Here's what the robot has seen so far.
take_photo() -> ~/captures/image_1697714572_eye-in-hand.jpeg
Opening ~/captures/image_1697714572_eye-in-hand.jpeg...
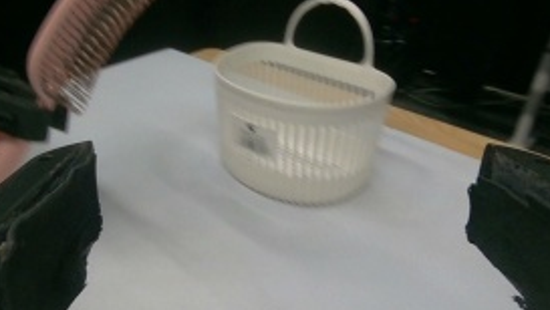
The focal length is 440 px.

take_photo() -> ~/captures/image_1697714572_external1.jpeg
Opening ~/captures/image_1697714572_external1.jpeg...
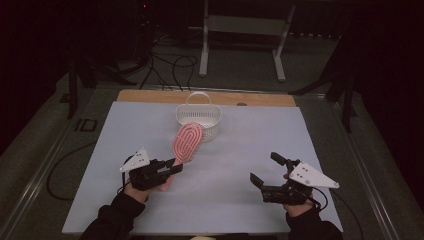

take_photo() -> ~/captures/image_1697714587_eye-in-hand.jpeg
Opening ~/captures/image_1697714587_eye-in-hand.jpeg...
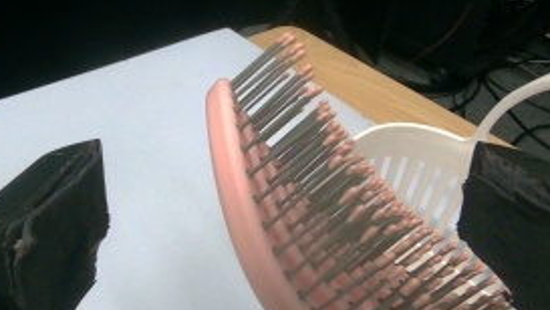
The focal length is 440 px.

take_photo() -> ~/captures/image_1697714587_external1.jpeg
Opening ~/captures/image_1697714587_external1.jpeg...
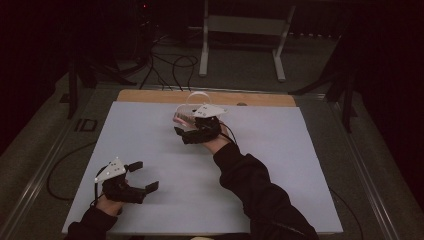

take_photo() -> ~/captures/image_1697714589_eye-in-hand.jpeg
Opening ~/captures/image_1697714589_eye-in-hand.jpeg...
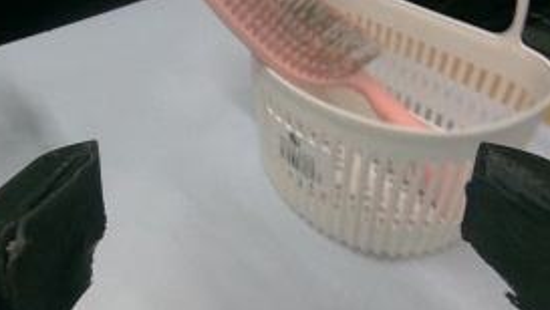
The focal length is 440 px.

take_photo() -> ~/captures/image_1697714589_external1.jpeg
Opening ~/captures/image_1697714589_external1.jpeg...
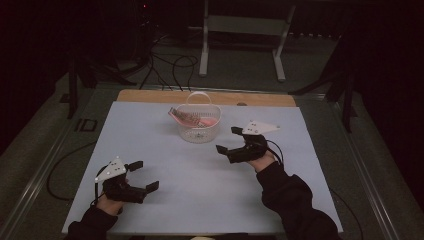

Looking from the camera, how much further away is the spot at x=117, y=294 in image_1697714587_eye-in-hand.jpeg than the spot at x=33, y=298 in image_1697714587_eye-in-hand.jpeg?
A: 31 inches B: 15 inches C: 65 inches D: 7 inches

D

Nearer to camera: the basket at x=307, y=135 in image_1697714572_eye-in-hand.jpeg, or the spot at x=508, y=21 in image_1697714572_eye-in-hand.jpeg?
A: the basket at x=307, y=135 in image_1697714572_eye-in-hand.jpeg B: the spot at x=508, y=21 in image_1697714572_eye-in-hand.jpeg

A

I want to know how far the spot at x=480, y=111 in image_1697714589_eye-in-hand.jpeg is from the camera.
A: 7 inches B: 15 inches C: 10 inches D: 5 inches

C

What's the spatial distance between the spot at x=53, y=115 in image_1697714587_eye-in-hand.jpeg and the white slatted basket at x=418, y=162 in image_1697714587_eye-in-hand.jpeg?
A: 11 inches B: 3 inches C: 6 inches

A

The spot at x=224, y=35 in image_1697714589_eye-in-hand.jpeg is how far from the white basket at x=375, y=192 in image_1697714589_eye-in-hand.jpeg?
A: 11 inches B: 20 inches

A

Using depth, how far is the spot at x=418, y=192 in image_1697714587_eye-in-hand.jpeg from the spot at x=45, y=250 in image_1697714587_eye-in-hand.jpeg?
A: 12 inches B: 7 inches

B

